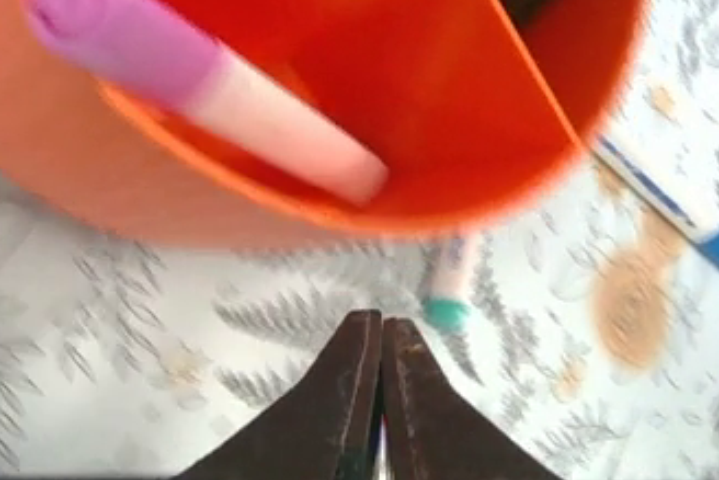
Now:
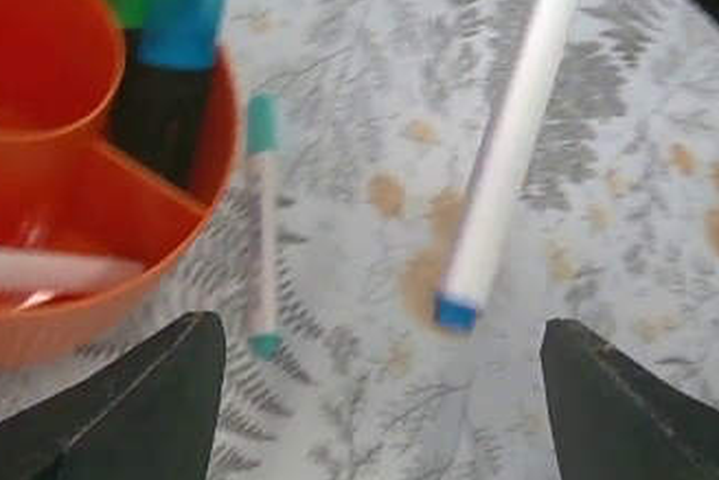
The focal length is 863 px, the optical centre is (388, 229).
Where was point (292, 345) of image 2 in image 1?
[471, 323]
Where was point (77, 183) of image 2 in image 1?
[396, 16]
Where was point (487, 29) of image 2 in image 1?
out of view
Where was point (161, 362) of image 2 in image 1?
on the gripper
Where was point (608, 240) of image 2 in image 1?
out of view
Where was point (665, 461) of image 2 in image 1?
on the gripper
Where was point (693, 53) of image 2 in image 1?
out of view
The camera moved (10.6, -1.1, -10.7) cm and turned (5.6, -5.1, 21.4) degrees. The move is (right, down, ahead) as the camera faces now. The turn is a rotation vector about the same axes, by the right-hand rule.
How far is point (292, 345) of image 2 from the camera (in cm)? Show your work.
Match in image 1: (471, 323)
Lens distortion: small
Corrected for the turn = (471, 323) rotated by (-5.6, 5.1, -21.4) degrees = (595, 357)
Shift in x = 595 - 292 = 303 px
Pixels from centre = 595 - 388 = 207 px
Depth = (focal length · move right - pixels from centre · move ahead) / shift = (863 · 10.6 - 207 · (-10.7)) / 303 = (9147.8 - (-2214.9)) / 303 = 11362.7 / 303 = 37.5 cm
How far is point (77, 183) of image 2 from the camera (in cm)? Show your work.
Match in image 1: (396, 16)
Lens distortion: small
Corrected for the turn = (396, 16) rotated by (-5.6, 5.1, -21.4) degrees = (409, 99)
Shift in x = 409 - 77 = 332 px
Pixels from centre = 409 - 388 = 21 px
Depth = (focal length · move right - pixels from centre · move ahead) / shift = (863 · 10.6 - 21 · (-10.7)) / 332 = (9147.8 - (-224.7)) / 332 = 9372.5 / 332 = 28.2 cm
